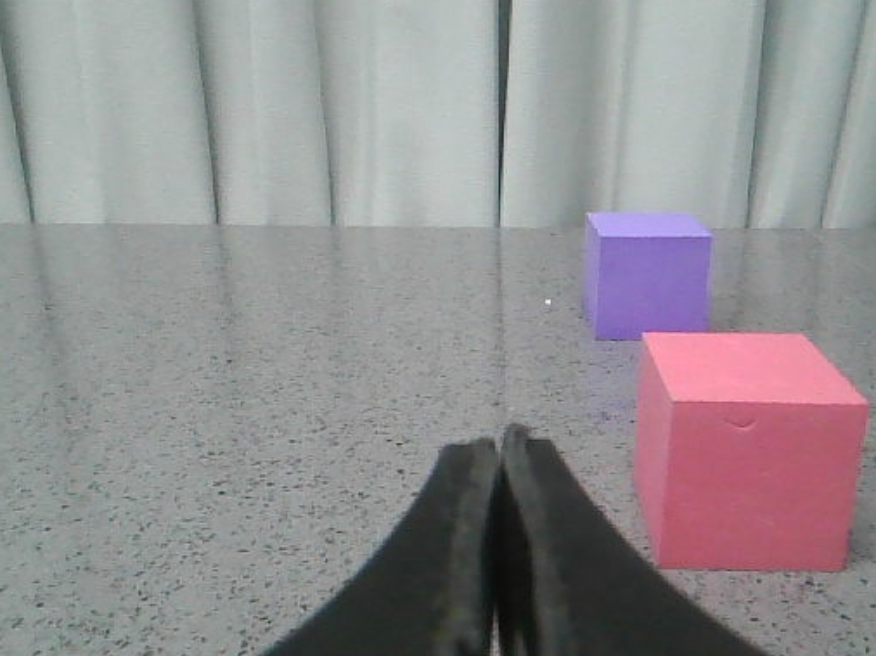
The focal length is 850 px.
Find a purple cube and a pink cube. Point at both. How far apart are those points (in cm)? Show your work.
Purple cube: pixel (646, 260), depth ≈ 45.6 cm
Pink cube: pixel (750, 424), depth ≈ 25.8 cm
Gap in the image plane ≈ 5.9 cm
Depth gap = 45.6 - 25.8 = 19.8 cm
Total distance = √(gap in the image plane² + depth gap²) = √(5.9² + 19.8²) = 20.7 cm
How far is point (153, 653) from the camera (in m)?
0.24
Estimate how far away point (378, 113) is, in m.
0.70
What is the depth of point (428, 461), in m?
0.34
